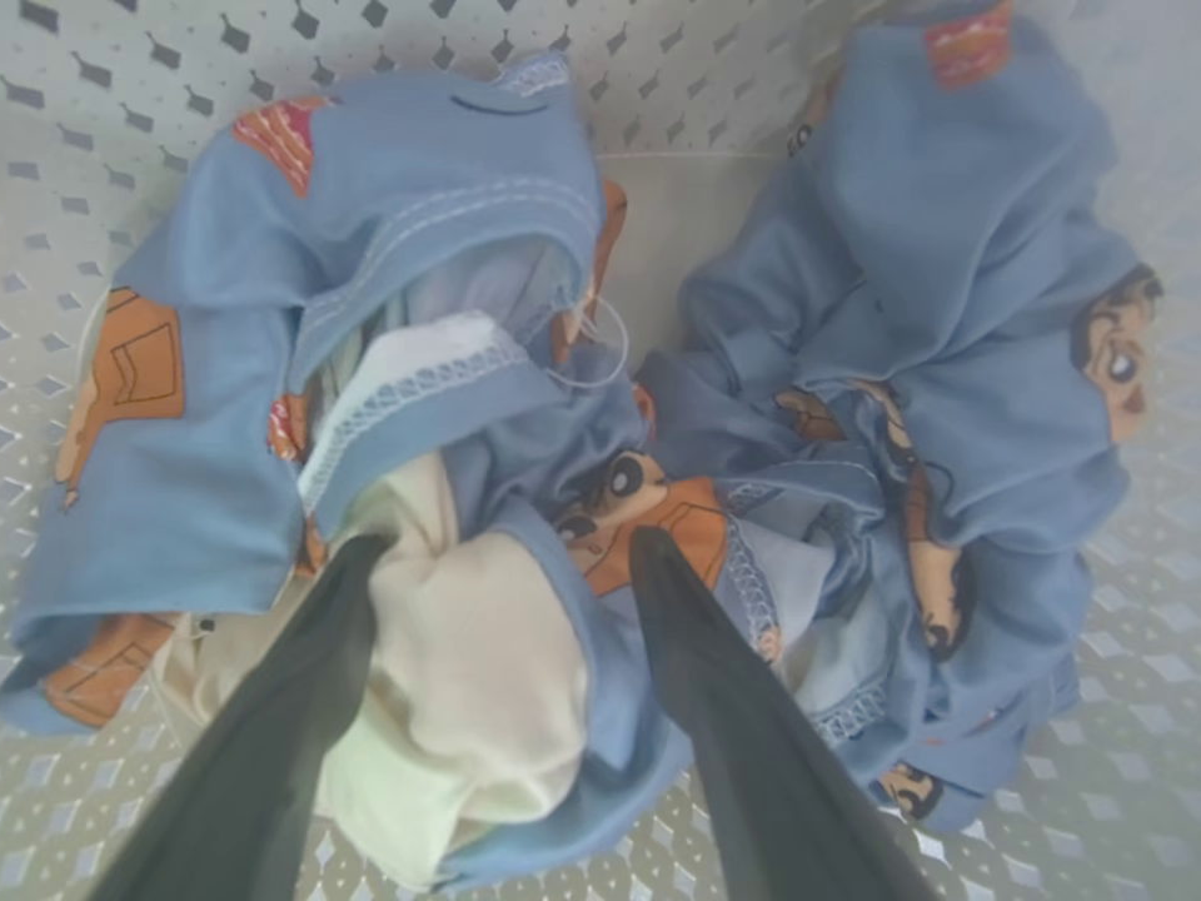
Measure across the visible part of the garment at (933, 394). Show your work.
Real span ≈ 9.5 cm
Opposite edges: (726, 253), (1108, 513)
Span in the image = √((1108 − 726)² + (513 − 253)²) = 462 px
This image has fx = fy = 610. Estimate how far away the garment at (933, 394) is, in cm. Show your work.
Distance = focal length × real span ÷ span in the image = 610 × 9.5 ÷ 462 = 12.5 cm
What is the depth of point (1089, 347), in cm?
10.2
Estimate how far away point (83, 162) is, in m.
0.116
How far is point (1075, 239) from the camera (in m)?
0.103
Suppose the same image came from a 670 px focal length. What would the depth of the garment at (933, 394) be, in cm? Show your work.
Distance = focal length × real span ÷ span in the image = 670 × 9.5 ÷ 462 = 13.8 cm
